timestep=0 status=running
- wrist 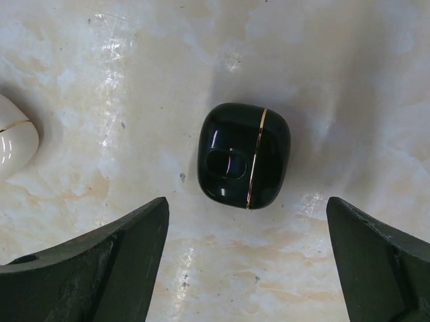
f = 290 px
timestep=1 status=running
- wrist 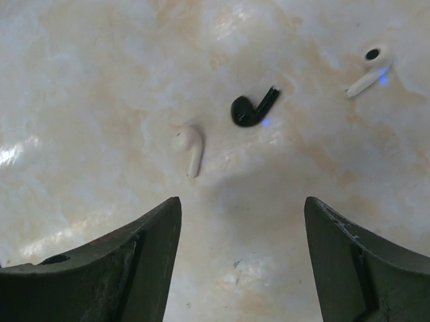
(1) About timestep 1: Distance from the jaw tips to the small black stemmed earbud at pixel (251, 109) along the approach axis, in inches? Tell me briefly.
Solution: About 1.9 inches.
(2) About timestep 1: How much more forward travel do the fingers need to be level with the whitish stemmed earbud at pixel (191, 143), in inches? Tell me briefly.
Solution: Something like 1.6 inches.
